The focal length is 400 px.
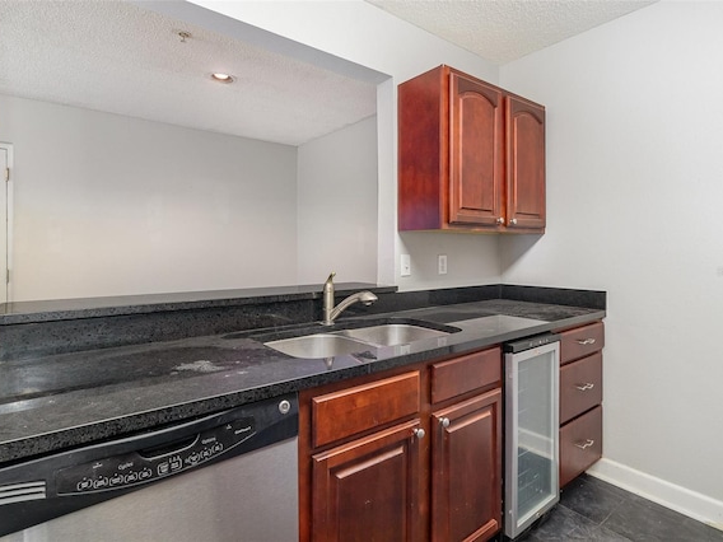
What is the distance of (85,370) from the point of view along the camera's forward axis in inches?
42.1

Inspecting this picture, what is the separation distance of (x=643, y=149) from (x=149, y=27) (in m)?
2.65

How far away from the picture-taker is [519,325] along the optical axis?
5.85 feet

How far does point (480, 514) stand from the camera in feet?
5.07

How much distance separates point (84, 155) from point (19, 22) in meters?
1.49

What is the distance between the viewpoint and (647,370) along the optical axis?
2092 mm

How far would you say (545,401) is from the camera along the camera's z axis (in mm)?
1848

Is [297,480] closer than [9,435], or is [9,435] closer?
[9,435]

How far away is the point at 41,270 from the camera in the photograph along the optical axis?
3195mm

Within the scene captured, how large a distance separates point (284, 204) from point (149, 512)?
3998mm

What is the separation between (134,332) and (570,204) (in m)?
2.31

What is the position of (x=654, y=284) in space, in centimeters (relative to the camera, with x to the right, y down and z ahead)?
(148, 7, 206)

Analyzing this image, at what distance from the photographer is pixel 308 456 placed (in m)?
1.09

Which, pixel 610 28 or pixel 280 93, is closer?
pixel 610 28

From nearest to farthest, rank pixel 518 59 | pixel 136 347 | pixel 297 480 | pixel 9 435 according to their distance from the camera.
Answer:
pixel 9 435 → pixel 297 480 → pixel 136 347 → pixel 518 59

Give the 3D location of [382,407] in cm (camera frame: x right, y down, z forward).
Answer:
(6, 42, 124)

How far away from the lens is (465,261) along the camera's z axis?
2530 millimetres

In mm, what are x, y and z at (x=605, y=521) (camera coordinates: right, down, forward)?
(1108, 1138, 1853)

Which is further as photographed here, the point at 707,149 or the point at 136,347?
the point at 707,149

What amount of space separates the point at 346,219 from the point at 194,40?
2011 mm

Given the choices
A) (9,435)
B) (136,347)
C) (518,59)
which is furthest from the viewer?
(518,59)

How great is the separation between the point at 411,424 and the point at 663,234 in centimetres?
165

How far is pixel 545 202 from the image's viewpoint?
2.47 meters
